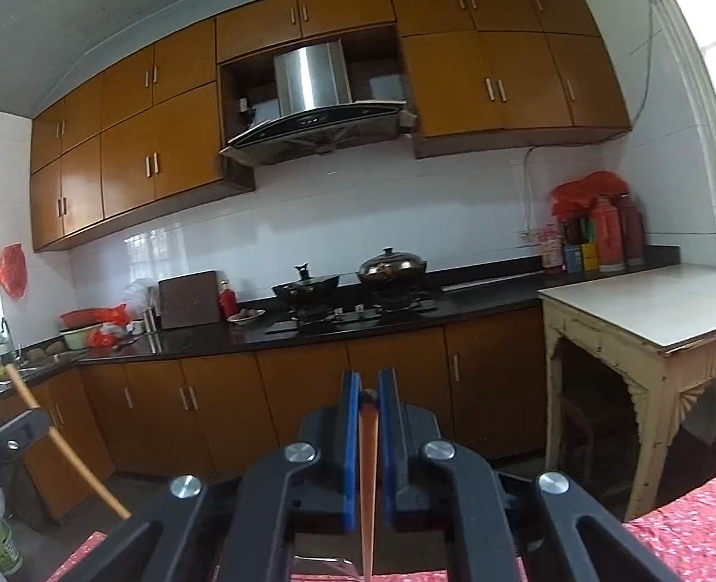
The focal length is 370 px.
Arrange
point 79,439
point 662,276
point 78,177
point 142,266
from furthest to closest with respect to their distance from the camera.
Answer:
point 142,266 → point 78,177 → point 79,439 → point 662,276

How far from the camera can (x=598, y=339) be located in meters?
0.821

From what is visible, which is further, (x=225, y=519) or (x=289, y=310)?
(x=289, y=310)

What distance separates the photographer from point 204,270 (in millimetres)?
2033

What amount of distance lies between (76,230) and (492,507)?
94.44 inches

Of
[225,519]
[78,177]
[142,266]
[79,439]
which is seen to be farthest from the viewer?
[142,266]

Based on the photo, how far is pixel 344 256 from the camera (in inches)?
76.27

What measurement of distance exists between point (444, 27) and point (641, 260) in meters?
1.475

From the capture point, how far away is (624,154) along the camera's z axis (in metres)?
1.494

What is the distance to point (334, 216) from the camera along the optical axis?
192.0 cm

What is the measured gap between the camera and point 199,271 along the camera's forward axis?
203.7 centimetres

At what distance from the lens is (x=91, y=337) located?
1821 mm

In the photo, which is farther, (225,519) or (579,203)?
(579,203)

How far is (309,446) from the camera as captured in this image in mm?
81

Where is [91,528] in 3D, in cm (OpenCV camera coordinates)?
(-126.7, 111.7, 112.7)

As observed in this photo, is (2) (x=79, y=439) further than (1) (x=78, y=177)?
No

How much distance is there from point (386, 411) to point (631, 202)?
194.3 centimetres

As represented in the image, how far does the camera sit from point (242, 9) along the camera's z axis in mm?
1450

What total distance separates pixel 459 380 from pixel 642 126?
4.958 feet

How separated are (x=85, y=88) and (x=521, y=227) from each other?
108.72 inches

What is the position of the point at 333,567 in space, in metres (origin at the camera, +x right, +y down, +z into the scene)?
(-0.025, 0.262, 0.279)

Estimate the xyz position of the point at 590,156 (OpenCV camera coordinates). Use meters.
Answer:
(1.336, -0.777, 1.730)

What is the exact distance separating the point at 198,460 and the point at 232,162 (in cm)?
146.8
